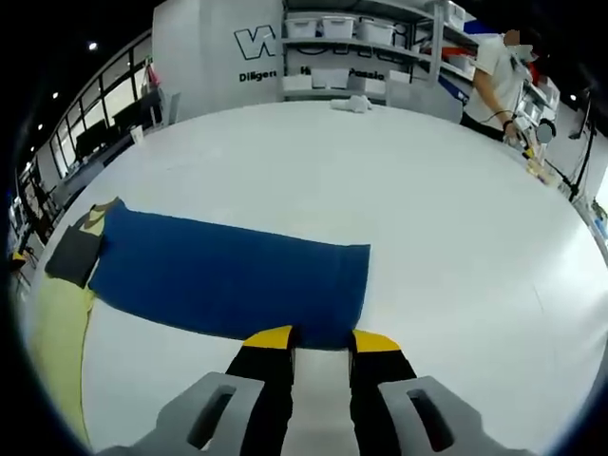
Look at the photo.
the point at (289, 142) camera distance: 34.8 centimetres.
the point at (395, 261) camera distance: 16.3 centimetres.
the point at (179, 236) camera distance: 18.0 centimetres.
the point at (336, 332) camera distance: 11.9 centimetres.
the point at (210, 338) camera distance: 11.5 centimetres.
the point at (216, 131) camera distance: 45.6 centimetres.
